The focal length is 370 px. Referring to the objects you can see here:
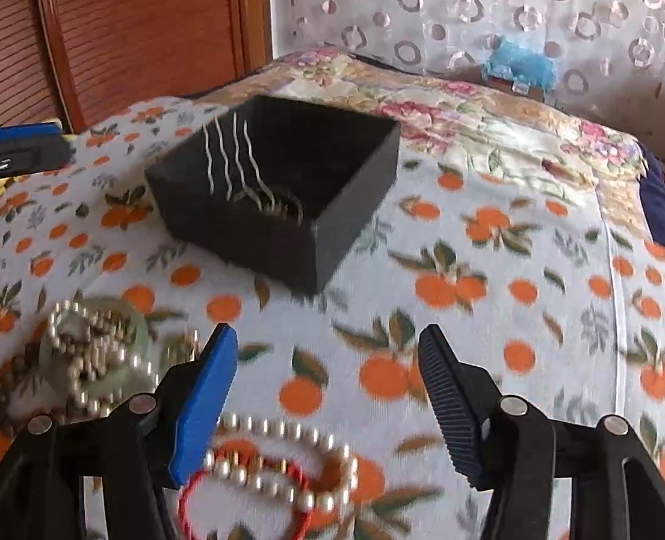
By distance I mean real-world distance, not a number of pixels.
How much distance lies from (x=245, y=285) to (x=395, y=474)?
0.137m

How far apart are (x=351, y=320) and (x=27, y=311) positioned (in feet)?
0.753

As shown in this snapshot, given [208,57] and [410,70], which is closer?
[208,57]

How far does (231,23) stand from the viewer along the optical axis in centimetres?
108.2

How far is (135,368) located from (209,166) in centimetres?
15.9

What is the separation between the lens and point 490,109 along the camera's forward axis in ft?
3.468

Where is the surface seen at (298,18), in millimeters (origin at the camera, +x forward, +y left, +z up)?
(1874, 207, 1519)

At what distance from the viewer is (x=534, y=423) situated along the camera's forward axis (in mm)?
71

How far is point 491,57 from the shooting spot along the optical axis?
1572mm

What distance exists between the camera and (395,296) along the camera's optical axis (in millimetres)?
214

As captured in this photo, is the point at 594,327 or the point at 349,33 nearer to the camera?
the point at 594,327

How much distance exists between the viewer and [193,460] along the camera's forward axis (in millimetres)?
75

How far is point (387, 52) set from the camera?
5.981 ft

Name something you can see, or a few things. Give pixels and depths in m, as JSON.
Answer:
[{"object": "bed", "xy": [510, 256], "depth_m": 0.233}]

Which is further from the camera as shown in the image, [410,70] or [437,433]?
[410,70]

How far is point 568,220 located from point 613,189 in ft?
2.665

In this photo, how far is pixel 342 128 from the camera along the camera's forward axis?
0.263 meters

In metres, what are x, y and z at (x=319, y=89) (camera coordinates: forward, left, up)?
(1.141, 0.044, 0.602)
